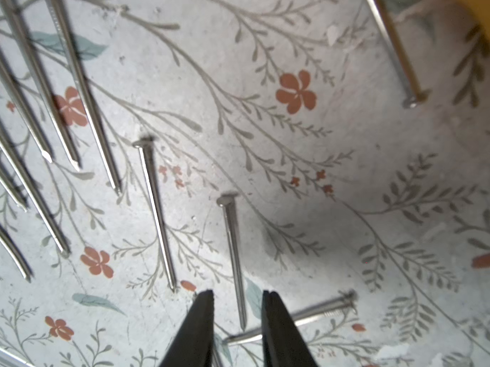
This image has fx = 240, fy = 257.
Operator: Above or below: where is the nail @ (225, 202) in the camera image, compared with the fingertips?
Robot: above
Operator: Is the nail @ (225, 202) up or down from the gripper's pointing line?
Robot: up
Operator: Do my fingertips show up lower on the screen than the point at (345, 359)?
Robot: no
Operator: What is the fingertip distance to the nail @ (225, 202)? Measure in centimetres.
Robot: 3.8 centimetres
